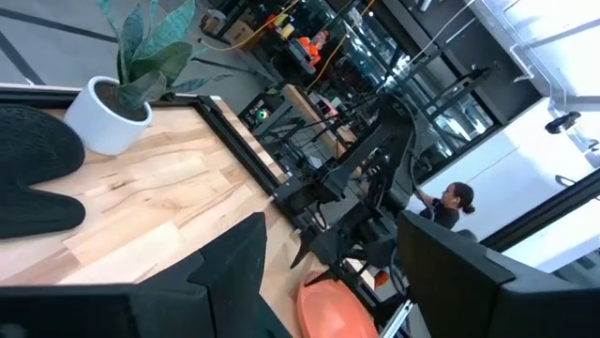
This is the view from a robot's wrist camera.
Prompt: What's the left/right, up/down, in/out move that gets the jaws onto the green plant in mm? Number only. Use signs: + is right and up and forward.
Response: [-196, 64, 306]

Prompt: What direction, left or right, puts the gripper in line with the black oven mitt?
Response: left

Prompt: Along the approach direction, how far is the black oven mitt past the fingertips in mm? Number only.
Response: 254

